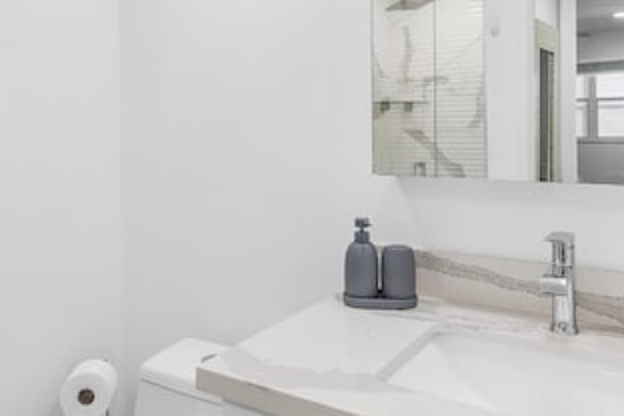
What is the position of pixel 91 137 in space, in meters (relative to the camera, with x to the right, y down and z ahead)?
(-0.72, -0.24, 1.88)

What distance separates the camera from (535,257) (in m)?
1.32

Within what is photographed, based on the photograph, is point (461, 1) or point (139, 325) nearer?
point (461, 1)

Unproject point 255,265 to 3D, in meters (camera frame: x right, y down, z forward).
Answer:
(-0.17, 0.16, 1.74)

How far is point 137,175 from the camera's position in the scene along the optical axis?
1953 mm

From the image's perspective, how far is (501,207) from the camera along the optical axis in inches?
53.1

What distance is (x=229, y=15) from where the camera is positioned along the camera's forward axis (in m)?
1.66

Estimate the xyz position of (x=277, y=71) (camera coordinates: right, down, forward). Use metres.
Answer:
(-0.10, -0.39, 1.61)

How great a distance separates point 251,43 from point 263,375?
3.15 ft

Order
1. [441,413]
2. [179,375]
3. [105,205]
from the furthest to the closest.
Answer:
[105,205] > [179,375] > [441,413]

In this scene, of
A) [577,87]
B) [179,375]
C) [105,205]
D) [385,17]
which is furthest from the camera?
[105,205]

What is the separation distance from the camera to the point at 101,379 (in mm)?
1710

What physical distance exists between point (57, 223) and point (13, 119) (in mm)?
347

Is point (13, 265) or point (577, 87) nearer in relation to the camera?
point (577, 87)

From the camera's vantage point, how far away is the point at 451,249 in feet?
4.68

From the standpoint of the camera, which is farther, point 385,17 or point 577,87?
point 385,17

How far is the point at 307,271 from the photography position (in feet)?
5.38

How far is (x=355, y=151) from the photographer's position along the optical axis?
4.98 ft

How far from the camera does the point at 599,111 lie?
117 cm

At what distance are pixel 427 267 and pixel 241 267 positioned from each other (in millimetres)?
583

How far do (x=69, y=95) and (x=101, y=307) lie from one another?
71cm

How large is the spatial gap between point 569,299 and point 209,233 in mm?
1027

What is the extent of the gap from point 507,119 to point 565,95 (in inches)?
5.1
